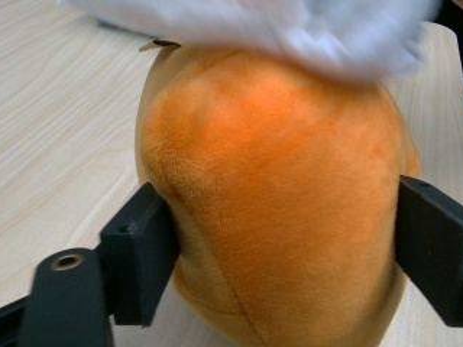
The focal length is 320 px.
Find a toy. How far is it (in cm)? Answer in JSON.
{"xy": [275, 188], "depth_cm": 6.8}
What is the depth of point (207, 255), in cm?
7.5
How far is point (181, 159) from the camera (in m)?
0.068
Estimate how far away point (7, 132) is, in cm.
21.9
